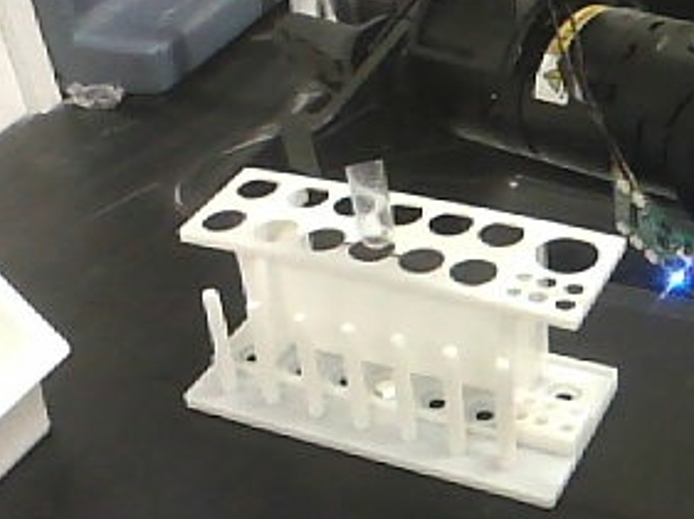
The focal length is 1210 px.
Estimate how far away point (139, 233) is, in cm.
80.5
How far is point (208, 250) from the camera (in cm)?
78.3
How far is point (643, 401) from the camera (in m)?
0.640
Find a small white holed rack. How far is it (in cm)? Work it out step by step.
Pixel: (398, 354)
Endpoints: (365, 456), (422, 198)
Size in the image = √((422 - 365)² + (456 - 198)²) = 264 px
Real size ≈ 13.6 cm
Depth = focal length × real size / size in the image = 1210 × 13.6 / 264 = 62.3 cm
